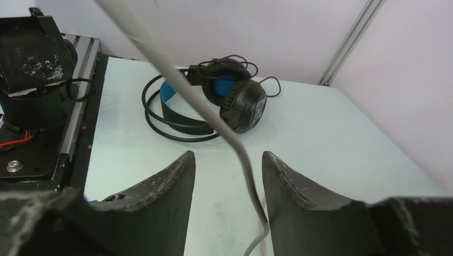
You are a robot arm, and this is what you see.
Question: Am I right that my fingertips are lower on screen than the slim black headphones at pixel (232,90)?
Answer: yes

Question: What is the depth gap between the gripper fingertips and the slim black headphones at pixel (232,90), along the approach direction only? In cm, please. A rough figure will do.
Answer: 22 centimeters

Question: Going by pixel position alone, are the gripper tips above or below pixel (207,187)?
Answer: above

